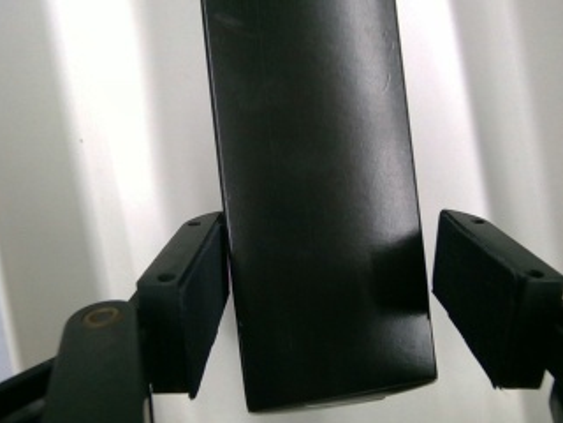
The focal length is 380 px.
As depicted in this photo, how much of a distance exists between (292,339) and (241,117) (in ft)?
0.174

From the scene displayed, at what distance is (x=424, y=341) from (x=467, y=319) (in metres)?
0.011

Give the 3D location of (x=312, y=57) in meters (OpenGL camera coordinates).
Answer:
(0.007, 0.037, -0.091)

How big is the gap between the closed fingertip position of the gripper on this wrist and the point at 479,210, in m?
0.084

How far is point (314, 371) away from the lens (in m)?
0.086

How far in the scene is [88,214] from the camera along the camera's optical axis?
0.464 ft

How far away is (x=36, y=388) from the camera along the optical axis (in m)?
0.061

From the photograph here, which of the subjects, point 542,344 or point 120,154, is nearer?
point 542,344

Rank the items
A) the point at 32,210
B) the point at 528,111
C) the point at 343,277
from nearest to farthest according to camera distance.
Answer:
the point at 343,277 < the point at 32,210 < the point at 528,111

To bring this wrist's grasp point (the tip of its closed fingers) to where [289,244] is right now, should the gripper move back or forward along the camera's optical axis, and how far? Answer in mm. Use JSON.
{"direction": "back", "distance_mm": 23}

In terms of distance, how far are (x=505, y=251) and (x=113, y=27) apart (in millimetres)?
148

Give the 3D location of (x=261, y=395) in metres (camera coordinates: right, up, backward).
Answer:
(-0.004, -0.041, -0.085)

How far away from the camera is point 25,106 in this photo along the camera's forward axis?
13.1cm

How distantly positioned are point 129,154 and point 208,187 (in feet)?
0.102

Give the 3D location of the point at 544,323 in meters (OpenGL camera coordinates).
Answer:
(0.048, -0.020, -0.067)

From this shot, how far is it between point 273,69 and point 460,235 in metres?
0.058

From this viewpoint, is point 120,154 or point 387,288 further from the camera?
point 120,154

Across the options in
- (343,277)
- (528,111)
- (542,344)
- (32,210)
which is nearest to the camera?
(542,344)

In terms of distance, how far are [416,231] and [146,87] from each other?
0.362 ft

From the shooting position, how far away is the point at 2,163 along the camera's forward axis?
12.1 cm

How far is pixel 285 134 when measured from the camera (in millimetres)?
92

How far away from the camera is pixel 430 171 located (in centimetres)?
15.6

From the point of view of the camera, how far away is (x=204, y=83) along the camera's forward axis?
14.6cm

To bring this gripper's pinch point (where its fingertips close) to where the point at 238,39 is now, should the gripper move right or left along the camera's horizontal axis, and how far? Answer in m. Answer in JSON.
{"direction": "left", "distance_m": 0.025}

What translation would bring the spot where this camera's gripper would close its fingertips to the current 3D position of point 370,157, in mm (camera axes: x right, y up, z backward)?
(7, 20, 19)

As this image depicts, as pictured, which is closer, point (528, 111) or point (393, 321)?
point (393, 321)

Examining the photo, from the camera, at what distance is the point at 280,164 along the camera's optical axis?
0.091 meters
